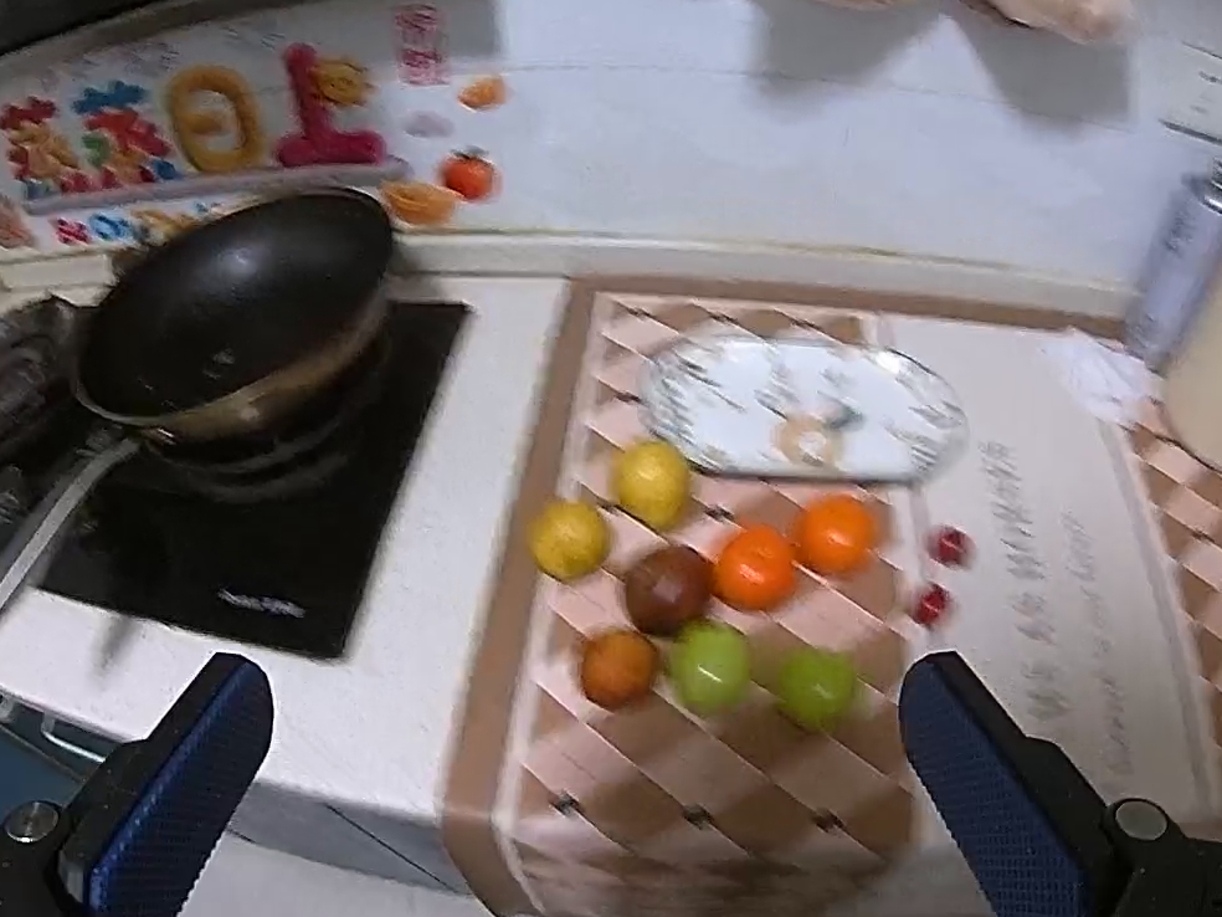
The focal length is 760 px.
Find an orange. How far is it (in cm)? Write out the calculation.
Pixel: (754, 568)
Opposite edges: (754, 524), (754, 609)
Size in pixels = 609 − 524 = 85 px
Actual size ≈ 5.7 cm
Depth = focal length × actual size ÷ size in pixels = 760 × 5.7 ÷ 85 = 51.0 cm
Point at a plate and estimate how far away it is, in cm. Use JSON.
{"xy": [748, 405], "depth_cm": 63.5}
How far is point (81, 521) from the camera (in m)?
0.59
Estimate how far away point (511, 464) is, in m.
0.62
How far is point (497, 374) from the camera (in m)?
0.69
